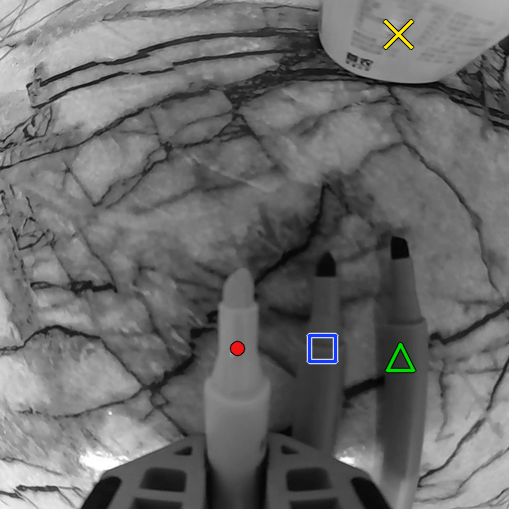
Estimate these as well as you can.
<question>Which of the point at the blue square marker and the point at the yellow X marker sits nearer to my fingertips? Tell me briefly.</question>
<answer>Closer one's the point at the blue square marker.</answer>
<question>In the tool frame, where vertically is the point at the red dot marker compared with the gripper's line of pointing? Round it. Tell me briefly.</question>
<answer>Go 3 centimeters up.</answer>
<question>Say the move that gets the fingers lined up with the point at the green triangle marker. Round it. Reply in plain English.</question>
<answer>5 centimeters to the right and 2 centimeters up in the gripper's frame.</answer>
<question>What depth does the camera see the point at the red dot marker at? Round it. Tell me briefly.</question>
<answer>Somewhere near 7 centimeters.</answer>
